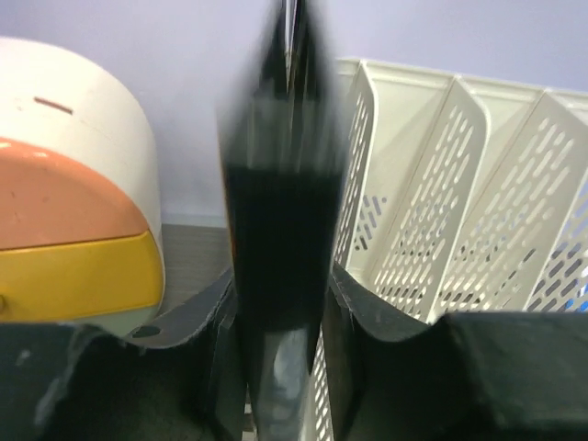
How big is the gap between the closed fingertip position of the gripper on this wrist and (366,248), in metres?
0.31

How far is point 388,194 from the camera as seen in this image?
386mm

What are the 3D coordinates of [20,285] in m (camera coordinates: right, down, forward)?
(-0.188, 0.043, 0.245)

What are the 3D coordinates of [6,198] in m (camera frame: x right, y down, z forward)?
(-0.168, -0.014, 0.207)

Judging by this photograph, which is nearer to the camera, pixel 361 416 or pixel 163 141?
pixel 361 416

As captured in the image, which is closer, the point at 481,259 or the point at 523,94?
the point at 523,94

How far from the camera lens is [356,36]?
38.8 centimetres

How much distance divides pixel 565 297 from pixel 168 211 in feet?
1.63

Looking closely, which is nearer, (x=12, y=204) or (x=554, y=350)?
(x=554, y=350)

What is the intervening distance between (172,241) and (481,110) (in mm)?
393

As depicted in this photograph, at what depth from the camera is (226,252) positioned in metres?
0.48

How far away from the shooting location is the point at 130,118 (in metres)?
0.32

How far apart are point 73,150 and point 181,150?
0.26 metres

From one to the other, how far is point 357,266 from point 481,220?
15.7 cm

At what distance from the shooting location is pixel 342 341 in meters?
0.09

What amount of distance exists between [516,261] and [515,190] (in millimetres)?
65

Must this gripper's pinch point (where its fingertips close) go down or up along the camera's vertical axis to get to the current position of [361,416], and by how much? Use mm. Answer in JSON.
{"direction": "down", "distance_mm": 19}

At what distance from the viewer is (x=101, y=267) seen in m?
0.26

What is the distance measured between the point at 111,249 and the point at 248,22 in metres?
0.27

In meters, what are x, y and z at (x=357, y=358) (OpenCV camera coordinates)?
(0.012, 0.026, 0.068)

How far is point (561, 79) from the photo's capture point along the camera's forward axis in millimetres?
426

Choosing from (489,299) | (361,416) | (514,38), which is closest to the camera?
(361,416)

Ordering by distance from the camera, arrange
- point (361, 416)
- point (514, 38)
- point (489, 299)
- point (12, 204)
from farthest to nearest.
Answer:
point (514, 38) → point (489, 299) → point (12, 204) → point (361, 416)

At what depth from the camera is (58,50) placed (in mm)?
303

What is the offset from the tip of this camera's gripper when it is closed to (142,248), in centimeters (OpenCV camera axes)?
(-10.7, 0.1, 11.1)

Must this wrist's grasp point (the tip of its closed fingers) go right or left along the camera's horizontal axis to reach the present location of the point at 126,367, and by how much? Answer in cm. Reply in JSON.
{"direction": "left", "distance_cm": 1.7}

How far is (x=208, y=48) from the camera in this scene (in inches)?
15.38
